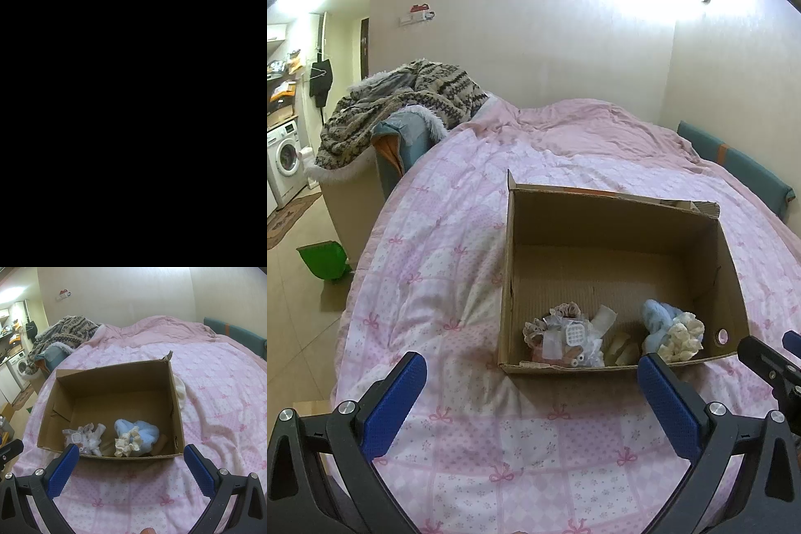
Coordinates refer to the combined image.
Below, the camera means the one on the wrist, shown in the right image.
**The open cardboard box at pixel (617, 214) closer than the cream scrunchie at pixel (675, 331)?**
No.

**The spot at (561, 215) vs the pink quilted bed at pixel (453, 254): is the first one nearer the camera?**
Yes.

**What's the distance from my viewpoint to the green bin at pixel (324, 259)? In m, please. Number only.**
0.807

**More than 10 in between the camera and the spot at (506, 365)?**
No.

